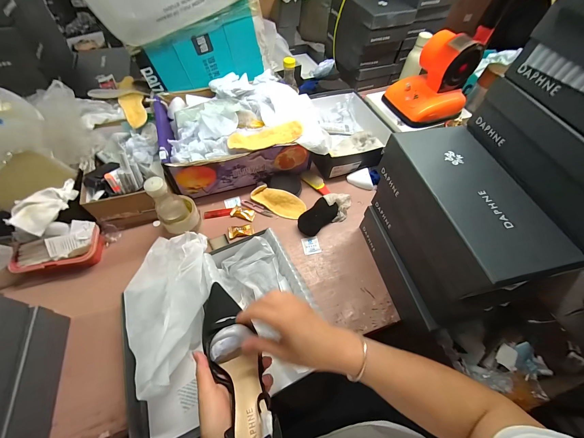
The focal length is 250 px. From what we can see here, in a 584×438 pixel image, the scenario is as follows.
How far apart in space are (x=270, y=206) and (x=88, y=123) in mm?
542

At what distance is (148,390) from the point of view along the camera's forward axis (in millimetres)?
392

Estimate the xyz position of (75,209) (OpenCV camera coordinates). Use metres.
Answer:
(-0.489, -0.022, 0.557)

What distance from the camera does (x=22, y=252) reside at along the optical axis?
0.549m

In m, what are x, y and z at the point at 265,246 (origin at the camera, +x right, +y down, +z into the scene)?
(-0.058, 0.062, 0.545)

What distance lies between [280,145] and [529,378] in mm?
1012

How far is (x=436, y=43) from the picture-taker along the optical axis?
69.9 cm

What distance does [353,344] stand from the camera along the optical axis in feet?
1.003

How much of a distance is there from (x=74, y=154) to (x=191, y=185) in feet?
0.923

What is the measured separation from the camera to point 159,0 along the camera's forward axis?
55.1 centimetres

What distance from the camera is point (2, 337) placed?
38.8 cm

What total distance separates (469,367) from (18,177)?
136.7 centimetres

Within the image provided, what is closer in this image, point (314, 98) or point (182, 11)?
point (182, 11)

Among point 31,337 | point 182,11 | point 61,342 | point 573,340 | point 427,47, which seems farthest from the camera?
point 573,340

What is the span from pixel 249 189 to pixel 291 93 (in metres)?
0.301

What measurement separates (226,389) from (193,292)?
0.648 feet

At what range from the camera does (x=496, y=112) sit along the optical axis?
44.1cm

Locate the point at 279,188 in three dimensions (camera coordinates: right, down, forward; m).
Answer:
(-0.037, -0.088, 0.713)

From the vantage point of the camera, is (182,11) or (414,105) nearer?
(182,11)

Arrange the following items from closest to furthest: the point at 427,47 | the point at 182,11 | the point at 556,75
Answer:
the point at 556,75
the point at 182,11
the point at 427,47

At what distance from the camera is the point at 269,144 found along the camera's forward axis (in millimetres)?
635

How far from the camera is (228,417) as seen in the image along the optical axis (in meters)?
0.300

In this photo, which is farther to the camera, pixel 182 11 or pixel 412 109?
pixel 412 109
